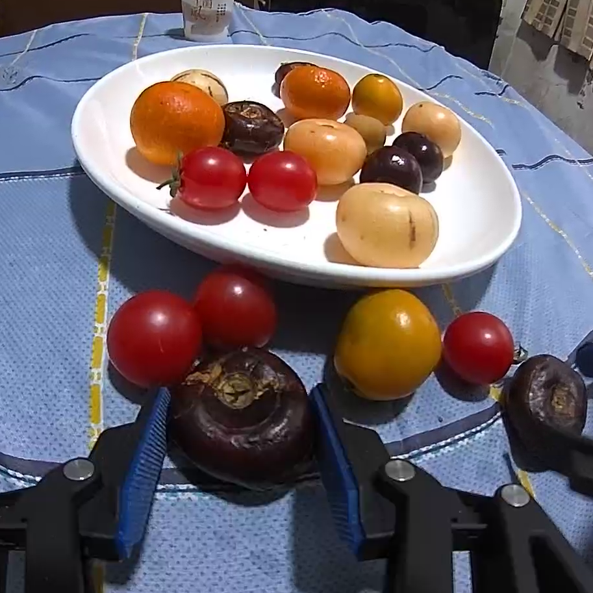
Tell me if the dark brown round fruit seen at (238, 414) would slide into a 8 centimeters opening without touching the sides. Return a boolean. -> True
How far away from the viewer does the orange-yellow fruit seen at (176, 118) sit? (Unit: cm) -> Approximately 17 centimeters
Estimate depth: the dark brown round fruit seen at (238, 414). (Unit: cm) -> Approximately 11 centimeters
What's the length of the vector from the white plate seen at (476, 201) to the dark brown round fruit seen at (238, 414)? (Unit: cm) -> Approximately 19 centimeters
